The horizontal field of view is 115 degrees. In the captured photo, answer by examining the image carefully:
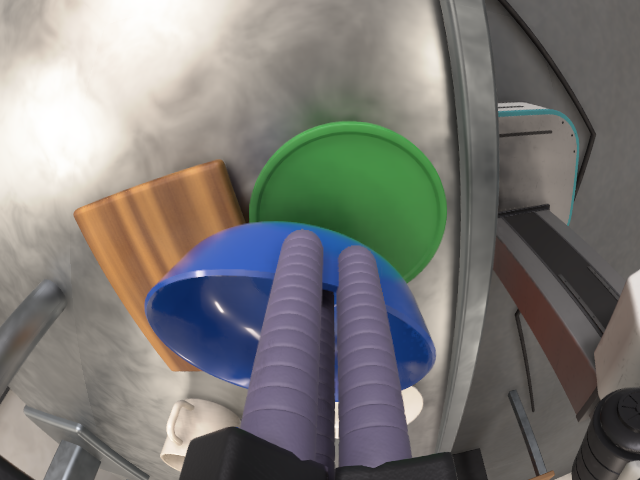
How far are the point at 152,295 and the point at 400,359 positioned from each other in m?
0.16

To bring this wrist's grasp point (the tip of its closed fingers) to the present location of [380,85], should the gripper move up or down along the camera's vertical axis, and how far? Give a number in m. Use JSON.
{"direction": "up", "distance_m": 0.120}

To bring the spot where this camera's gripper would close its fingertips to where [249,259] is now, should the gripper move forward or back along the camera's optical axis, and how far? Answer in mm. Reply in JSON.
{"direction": "back", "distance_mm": 21}

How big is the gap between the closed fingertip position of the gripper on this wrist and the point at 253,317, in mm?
125

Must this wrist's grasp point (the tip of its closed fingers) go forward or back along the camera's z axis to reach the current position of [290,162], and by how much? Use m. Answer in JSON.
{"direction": "forward", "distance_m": 0.050}

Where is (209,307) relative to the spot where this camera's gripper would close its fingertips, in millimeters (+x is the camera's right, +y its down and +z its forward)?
(-83, 41, 79)

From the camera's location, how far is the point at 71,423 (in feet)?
1.90

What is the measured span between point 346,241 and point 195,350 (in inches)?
5.72

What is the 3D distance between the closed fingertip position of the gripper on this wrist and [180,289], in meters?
0.10

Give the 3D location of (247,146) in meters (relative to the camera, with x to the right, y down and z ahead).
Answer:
(-0.056, -0.072, 0.233)

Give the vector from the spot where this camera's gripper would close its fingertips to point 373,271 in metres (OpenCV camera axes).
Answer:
(0.018, 0.003, -0.025)

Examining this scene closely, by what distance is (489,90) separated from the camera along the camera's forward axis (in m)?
0.18

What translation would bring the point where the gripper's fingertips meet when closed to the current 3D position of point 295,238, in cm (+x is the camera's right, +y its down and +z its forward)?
(-1.1, -0.9, -2.0)

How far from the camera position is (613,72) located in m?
0.78

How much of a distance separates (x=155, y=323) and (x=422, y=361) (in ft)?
0.52

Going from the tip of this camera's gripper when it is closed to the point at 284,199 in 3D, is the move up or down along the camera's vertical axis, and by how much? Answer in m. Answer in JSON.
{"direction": "up", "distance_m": 0.035}

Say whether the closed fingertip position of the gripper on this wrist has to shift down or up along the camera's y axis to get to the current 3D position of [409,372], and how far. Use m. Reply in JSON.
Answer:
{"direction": "down", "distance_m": 0.075}

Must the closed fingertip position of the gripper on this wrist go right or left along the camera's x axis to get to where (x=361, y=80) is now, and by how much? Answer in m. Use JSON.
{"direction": "right", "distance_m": 0.027}

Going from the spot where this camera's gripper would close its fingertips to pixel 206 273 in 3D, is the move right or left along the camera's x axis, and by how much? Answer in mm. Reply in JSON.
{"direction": "left", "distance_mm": 46}

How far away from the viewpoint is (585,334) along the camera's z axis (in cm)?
42.9
